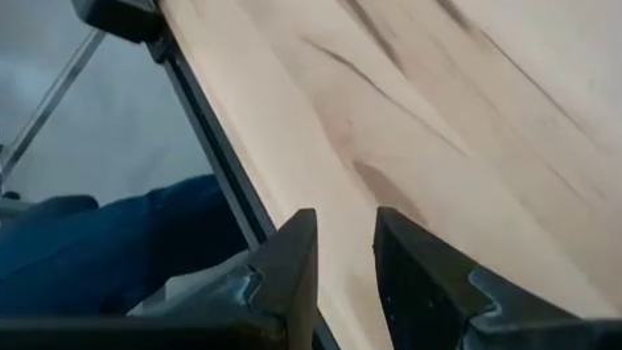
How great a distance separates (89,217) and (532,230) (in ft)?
2.388

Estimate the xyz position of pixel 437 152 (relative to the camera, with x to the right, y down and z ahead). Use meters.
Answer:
(0.053, -0.010, 0.178)

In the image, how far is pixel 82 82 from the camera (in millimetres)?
1794

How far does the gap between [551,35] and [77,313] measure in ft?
2.466

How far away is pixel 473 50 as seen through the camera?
17.4 centimetres

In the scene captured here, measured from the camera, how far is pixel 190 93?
279 mm

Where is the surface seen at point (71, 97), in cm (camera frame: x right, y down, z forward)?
(-103.9, -33.9, 183.5)

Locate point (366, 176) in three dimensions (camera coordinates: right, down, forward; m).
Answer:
(0.025, 0.000, 0.196)

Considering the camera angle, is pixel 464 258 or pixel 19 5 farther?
pixel 19 5

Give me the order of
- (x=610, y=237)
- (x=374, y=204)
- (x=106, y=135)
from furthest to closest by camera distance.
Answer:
(x=106, y=135), (x=374, y=204), (x=610, y=237)

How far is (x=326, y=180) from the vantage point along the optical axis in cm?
20.8

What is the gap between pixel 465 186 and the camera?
170mm

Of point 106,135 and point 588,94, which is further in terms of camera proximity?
point 106,135

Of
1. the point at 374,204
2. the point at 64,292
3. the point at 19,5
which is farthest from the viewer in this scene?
the point at 19,5

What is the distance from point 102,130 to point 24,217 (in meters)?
0.960

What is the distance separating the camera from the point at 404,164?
0.186 metres

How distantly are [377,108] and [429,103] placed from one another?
0.082 ft

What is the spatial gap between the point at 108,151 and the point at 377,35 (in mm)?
1612

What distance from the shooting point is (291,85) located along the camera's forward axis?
228 millimetres

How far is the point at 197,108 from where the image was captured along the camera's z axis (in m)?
0.273

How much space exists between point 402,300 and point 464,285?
0.086 feet

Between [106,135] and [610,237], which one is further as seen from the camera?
[106,135]

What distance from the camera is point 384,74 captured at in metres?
0.196
